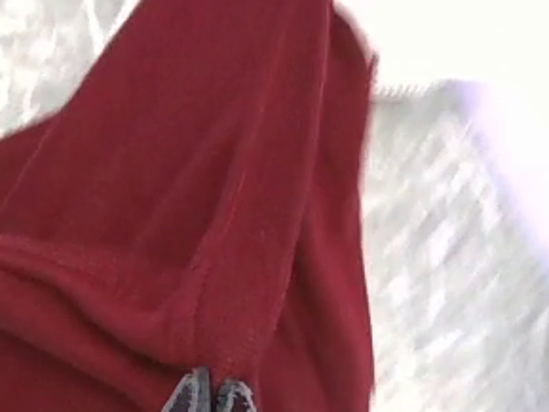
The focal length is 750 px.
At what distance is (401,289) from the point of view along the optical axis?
0.618 m

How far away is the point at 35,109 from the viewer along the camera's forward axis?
0.479 meters

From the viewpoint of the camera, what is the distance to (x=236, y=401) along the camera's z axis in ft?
0.405

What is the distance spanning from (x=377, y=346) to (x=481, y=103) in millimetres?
355

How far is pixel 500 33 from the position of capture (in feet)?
2.593

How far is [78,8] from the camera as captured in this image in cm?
53.8

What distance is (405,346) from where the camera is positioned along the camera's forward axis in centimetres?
59.2

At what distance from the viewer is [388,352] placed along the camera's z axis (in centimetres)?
57.7

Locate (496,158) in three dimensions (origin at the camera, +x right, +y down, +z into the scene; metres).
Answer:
(0.233, -0.048, 0.803)

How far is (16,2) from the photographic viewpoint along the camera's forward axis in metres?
0.507

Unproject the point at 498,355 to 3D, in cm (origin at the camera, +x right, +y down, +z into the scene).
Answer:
(20.1, 13.5, 66.0)

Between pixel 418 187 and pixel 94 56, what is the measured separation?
0.319m

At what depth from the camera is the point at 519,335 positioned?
2.279ft

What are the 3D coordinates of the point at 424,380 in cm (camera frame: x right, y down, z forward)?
(12.1, 14.1, 58.9)
